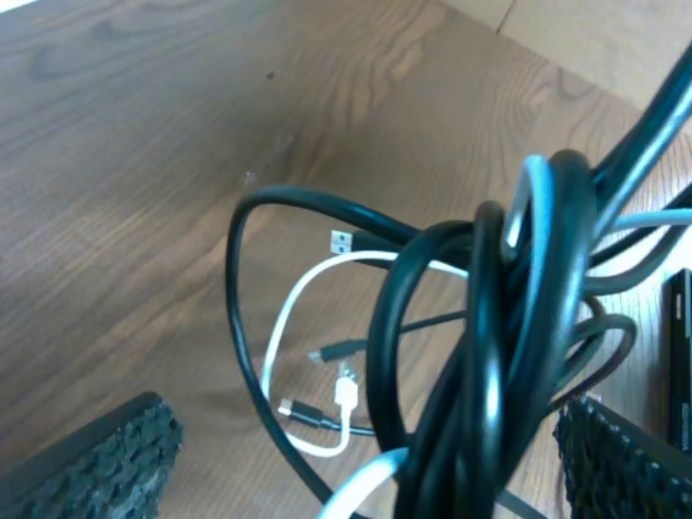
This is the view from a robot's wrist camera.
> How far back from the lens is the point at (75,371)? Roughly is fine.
Somewhere near 30 centimetres.
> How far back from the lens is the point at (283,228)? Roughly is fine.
Somewhere near 41 centimetres.
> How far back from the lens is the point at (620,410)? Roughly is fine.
Somewhere near 39 centimetres.
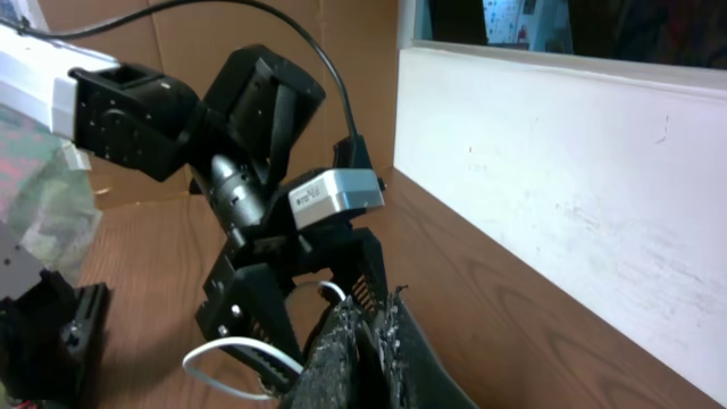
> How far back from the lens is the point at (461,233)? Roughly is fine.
Somewhere near 81 centimetres.
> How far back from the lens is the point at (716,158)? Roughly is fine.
Somewhere near 42 centimetres.
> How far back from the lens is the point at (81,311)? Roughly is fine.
Somewhere near 56 centimetres.
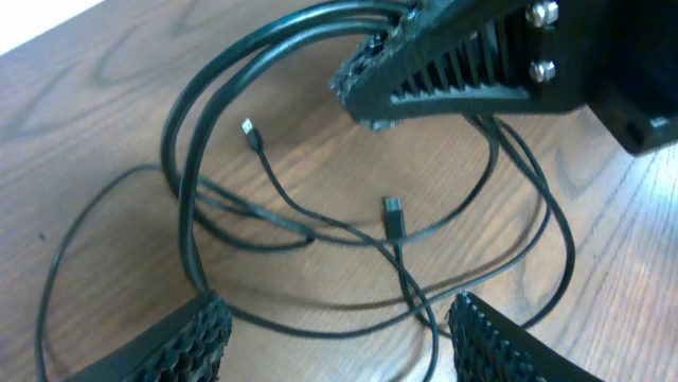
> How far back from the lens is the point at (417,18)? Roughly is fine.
Somewhere near 10 centimetres.
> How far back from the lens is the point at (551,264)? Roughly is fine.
Somewhere near 31 centimetres.
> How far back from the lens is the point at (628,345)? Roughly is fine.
Somewhere near 29 centimetres.
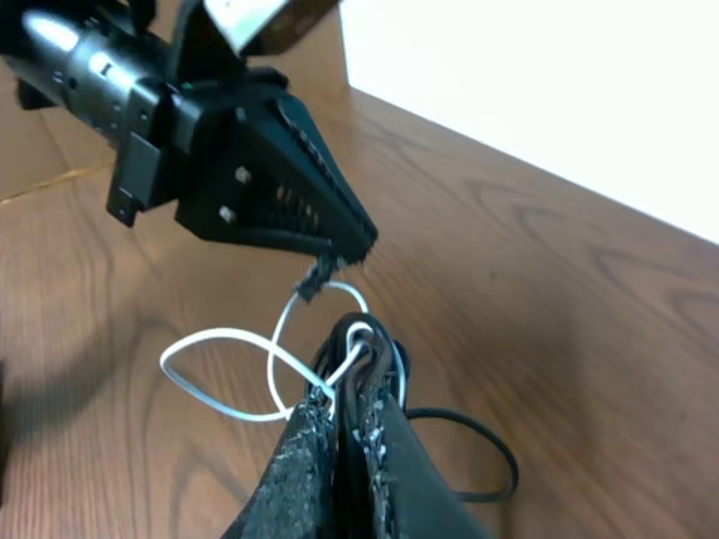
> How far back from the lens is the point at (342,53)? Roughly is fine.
Somewhere near 103 centimetres.
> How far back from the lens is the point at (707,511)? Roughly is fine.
Somewhere near 33 centimetres.
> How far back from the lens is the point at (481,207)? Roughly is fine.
Somewhere near 64 centimetres.
